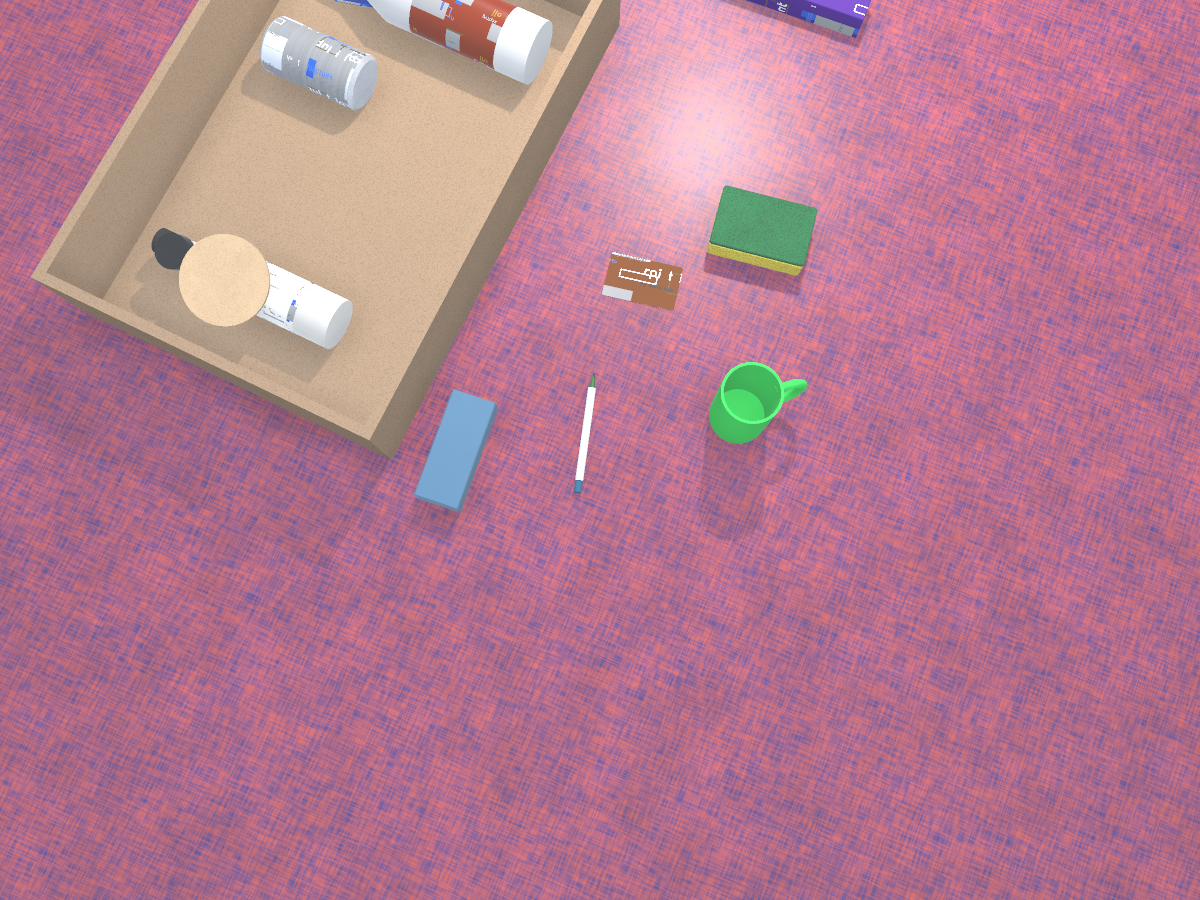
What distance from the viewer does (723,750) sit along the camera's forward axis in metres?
1.127

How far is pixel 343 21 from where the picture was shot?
1.274 m

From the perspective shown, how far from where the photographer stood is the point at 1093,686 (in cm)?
114.2

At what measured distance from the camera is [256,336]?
3.946 feet

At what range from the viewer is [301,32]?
3.943 feet

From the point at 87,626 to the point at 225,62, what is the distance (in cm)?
66.7

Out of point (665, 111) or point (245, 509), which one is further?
point (665, 111)

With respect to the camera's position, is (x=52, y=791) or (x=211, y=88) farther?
(x=211, y=88)

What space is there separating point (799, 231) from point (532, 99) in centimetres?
36.0

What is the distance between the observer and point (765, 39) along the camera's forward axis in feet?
4.190

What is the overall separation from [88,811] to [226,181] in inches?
28.40

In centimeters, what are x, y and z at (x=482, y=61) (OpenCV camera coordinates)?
(-13.8, -45.6, 122.5)

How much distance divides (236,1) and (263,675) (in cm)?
76.4

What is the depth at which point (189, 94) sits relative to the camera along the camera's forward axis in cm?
119.0

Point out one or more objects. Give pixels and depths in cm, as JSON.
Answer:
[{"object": "card", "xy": [642, 281], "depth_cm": 122.0}, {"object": "pen", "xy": [585, 436], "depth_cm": 117.8}]

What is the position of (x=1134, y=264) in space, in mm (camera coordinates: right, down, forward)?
(629, -218, 1229)

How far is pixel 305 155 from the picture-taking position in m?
1.243
